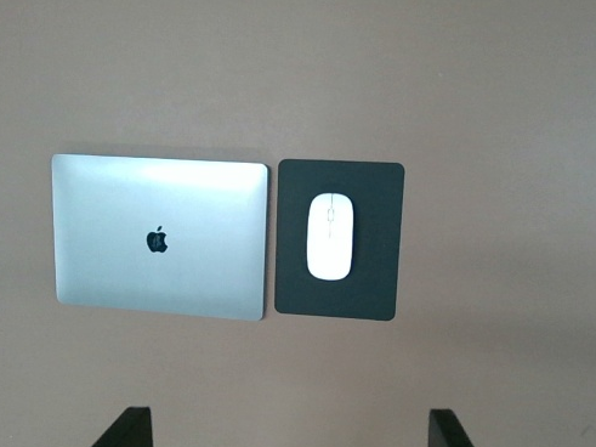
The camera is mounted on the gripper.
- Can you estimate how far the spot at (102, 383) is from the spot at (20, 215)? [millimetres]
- 269 mm.
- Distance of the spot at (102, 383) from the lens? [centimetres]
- 69.1 cm.
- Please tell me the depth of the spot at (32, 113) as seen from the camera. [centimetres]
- 67.0 cm.
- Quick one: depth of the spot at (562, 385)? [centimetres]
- 59.2 cm.
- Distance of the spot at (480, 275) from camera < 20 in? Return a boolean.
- False
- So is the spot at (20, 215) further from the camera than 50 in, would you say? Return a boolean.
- False
